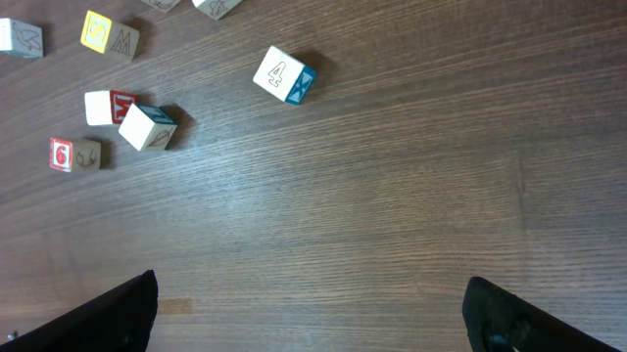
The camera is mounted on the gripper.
In this image, the depth of the cube at (x=21, y=34) is roughly 31.7 cm.
In this image, the depth of the block at (x=284, y=76) is roughly 22.8 cm.
The block at (x=284, y=76) measures 3.9 cm across.
The distance from the cube at (x=21, y=34) to the block at (x=284, y=76) is 29.4 cm.
